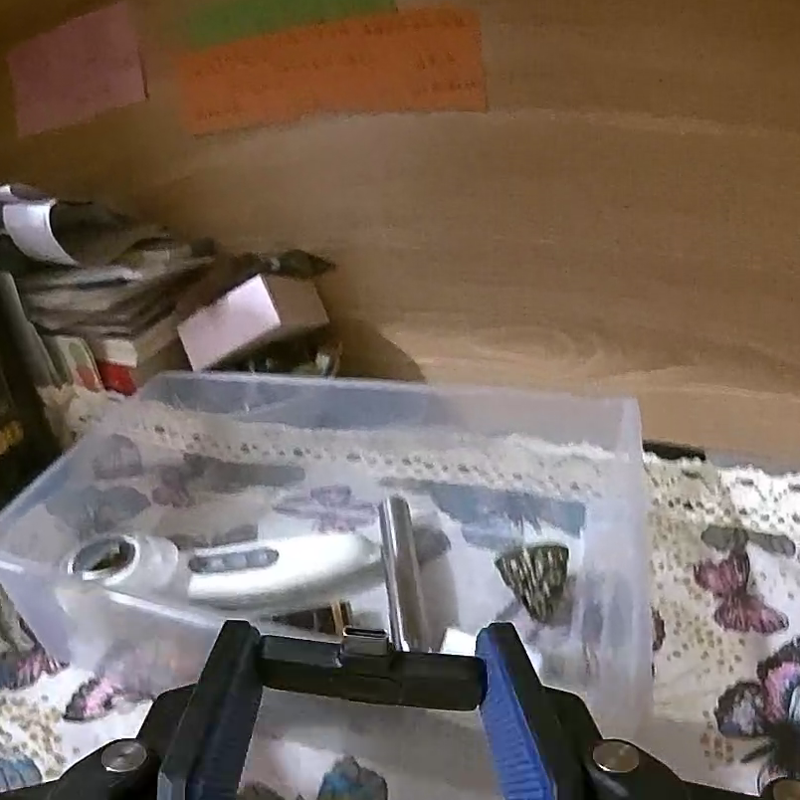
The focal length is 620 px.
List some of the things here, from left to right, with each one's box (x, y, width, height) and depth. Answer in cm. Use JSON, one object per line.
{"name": "pink sticky note", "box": [8, 1, 138, 136], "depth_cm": 34.8}
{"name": "white handheld device", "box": [67, 532, 314, 80], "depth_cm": 27.2}
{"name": "orange sticky note", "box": [176, 7, 312, 127], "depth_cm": 28.9}
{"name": "small white box", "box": [178, 275, 151, 96], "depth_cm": 35.0}
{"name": "silver metal cylinder", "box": [379, 495, 53, 157], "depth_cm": 25.0}

